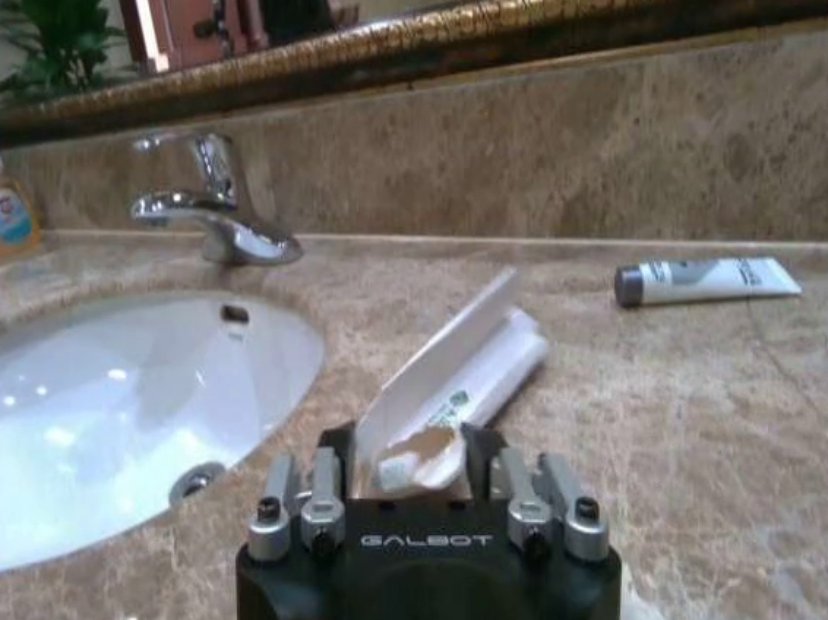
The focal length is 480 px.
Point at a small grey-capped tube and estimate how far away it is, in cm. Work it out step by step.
Position in the image: (705, 281)
Edge pixels: (614, 286), (788, 273)
Size in the image = √((788 − 614)² + (286 − 273)²) = 174 px
Physical size ≈ 11.7 cm
Depth = focal length × physical size / size in the image = 480 × 11.7 / 174 = 32.3 cm
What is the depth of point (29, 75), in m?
1.01
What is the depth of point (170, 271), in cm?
59.8
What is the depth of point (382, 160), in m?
0.54
